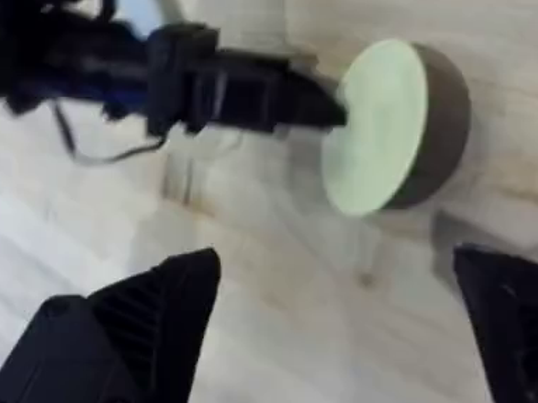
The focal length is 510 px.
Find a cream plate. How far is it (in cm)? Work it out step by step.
Pixel: (378, 128)
Endpoints: (348, 119), (462, 153)
Apparent span = sqrt((462 - 348)^2 + (153 - 119)^2) = 119 px
Physical span: about 8.2 cm
Distance from the camera = focal length * physical span / apparent span = 510 * 8.2 / 119 = 35.1 cm
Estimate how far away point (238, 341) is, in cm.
44.7
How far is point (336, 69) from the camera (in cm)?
38.1
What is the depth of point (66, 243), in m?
0.59
